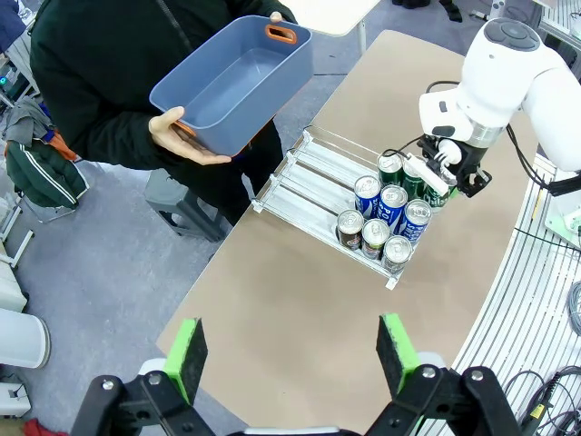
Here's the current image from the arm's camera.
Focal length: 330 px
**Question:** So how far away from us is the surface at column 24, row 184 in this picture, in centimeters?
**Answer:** 155.9cm, roughly.

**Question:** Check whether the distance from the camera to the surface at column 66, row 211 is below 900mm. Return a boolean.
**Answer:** False

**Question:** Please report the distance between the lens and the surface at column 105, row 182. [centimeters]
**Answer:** That's 209.4cm.

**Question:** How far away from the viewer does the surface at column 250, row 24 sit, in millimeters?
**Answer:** That's 576mm.

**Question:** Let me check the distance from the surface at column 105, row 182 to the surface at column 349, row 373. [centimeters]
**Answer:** Best guess: 216.5cm.

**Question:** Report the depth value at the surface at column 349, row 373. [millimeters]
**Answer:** Roughly 620mm from the viewpoint.

